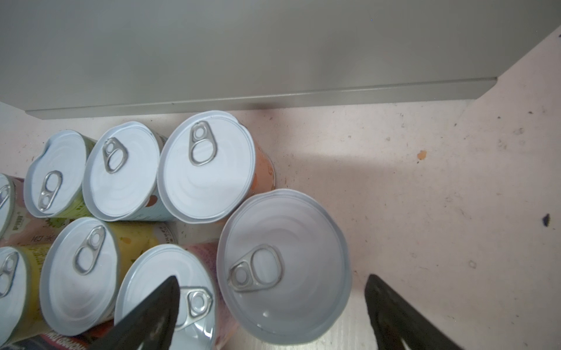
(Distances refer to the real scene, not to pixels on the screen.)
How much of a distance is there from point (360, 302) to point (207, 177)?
141mm

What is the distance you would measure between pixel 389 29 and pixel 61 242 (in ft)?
0.88

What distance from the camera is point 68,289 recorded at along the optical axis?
14.5 centimetres

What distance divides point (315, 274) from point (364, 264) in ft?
0.23

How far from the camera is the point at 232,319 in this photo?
12.9cm

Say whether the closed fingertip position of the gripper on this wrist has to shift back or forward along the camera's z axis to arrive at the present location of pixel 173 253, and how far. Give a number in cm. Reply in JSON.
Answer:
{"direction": "forward", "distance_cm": 3.2}

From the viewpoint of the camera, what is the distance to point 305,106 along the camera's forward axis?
190 millimetres

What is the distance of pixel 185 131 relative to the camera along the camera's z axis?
0.481 ft

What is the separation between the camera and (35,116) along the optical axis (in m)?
0.29

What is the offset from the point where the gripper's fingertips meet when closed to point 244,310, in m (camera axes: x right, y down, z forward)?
(-0.012, 0.020, 0.015)

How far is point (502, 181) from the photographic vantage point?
138mm

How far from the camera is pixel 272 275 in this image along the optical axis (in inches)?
4.30

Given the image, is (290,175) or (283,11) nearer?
(283,11)

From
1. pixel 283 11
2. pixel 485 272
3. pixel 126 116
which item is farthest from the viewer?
pixel 126 116

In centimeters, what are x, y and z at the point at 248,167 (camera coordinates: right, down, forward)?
(-1.3, -0.4, 12.6)

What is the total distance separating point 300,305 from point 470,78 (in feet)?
0.60

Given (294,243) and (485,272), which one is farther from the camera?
(485,272)

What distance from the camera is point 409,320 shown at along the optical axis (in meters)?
0.07

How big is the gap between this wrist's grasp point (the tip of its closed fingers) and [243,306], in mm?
27

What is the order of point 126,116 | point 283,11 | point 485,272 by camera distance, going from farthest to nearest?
point 126,116, point 485,272, point 283,11

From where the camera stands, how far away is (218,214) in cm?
12.6

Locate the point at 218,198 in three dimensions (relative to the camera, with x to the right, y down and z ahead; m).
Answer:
(-0.033, 0.015, 0.128)

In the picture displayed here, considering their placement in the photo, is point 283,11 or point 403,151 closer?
point 283,11

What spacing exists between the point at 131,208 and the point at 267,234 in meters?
0.11

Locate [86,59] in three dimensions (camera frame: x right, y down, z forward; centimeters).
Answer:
(-14.9, -8.8, 16.0)

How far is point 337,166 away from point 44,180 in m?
0.26

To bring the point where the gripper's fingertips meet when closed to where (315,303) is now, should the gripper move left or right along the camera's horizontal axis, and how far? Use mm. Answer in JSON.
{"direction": "right", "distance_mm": 25}
